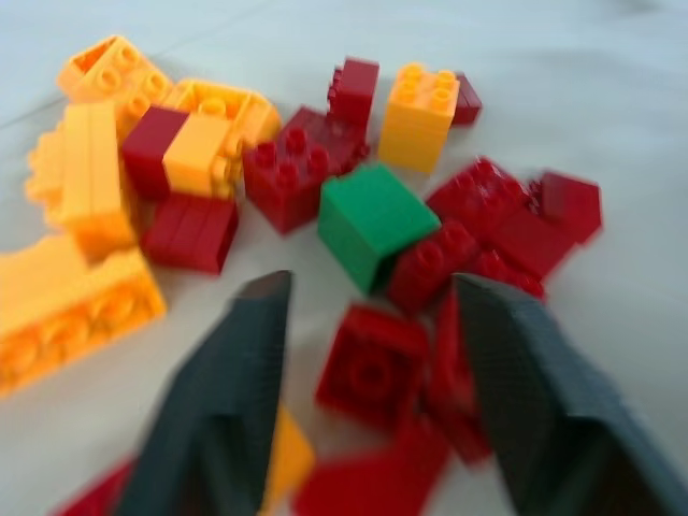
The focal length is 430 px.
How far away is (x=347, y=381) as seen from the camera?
12.6 centimetres

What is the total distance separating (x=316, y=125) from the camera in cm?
20.0

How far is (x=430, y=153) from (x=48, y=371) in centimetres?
17.4

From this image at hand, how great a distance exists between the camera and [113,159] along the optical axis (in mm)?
152

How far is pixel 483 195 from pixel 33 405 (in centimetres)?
17.2

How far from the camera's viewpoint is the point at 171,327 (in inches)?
5.75

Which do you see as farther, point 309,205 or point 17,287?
point 309,205

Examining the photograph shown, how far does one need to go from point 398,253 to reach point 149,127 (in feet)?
0.356

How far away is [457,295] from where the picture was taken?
4.38 inches

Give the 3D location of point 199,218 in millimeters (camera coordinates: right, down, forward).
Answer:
(-54, -15, 159)

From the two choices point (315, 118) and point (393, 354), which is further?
point (315, 118)

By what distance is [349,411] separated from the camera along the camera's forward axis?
12.2 cm

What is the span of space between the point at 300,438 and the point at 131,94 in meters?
0.169

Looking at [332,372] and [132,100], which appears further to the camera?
[132,100]

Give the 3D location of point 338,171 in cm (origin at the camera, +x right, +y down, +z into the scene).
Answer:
(-0.2, -3.7, 17.8)

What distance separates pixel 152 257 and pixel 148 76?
0.302ft

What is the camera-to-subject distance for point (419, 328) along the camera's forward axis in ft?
0.440

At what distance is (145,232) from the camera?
154 mm

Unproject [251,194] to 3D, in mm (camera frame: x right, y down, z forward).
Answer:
(-39, -28, 180)

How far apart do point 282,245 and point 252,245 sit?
0.040 ft

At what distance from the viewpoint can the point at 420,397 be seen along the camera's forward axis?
0.404 ft
